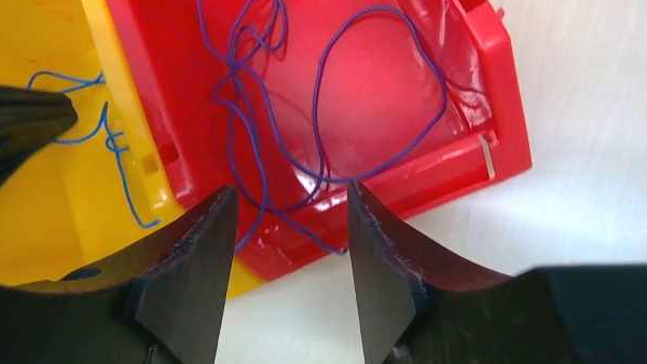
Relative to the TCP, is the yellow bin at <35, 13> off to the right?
No

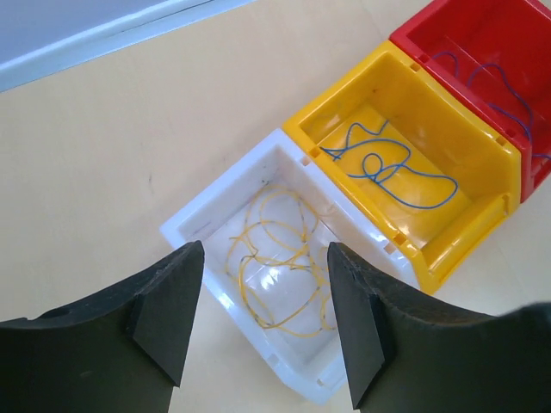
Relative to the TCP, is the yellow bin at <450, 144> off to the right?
Yes

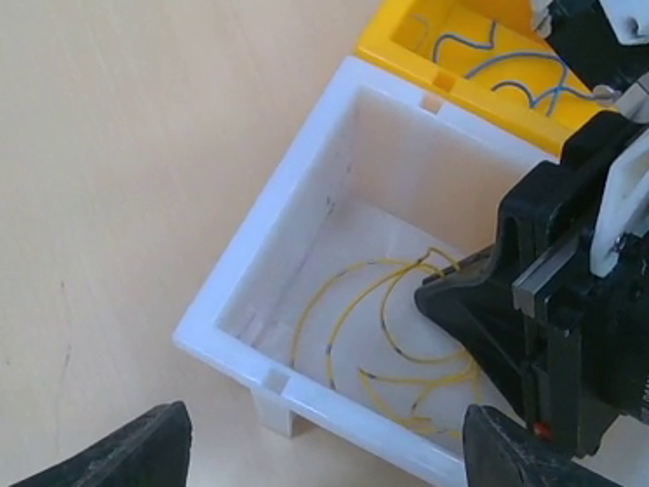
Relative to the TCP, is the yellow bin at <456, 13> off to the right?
Yes

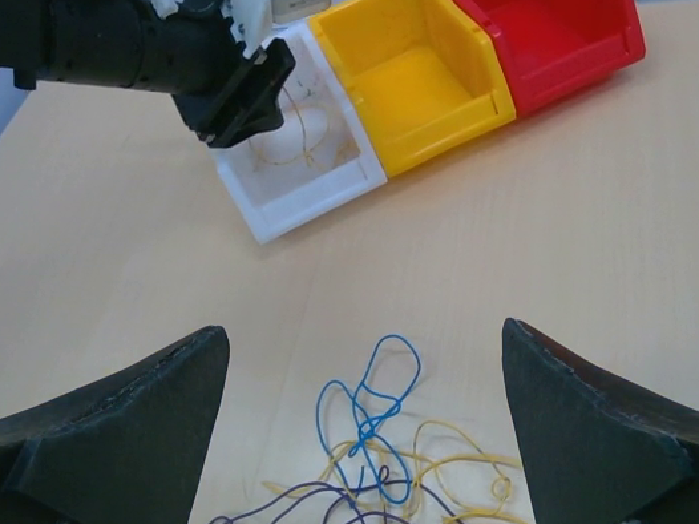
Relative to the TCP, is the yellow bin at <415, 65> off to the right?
Yes

